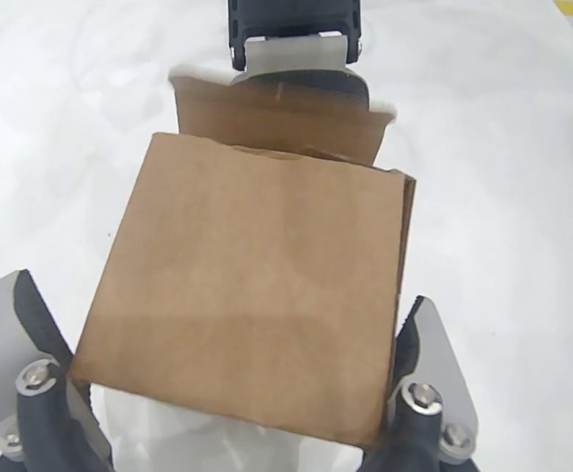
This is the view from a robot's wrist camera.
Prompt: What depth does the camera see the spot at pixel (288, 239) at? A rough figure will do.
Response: Roughly 11 cm from the viewpoint.

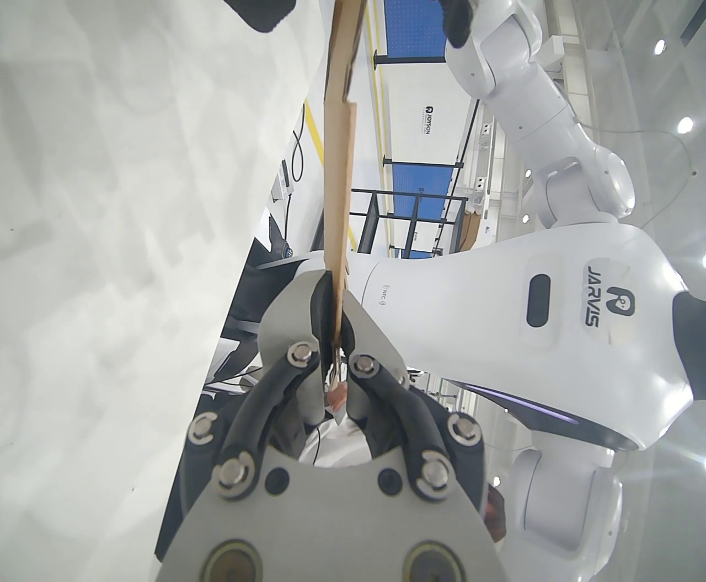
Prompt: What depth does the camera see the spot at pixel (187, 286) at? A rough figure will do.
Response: Roughly 30 cm from the viewpoint.

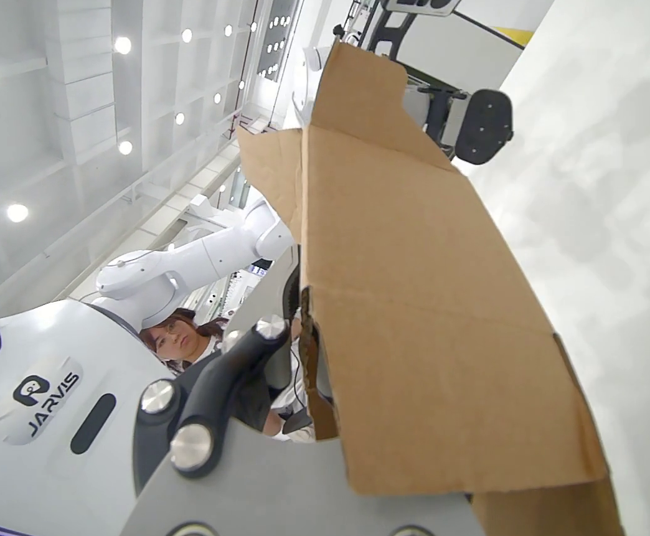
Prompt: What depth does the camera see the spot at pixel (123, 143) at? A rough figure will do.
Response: Roughly 439 cm from the viewpoint.

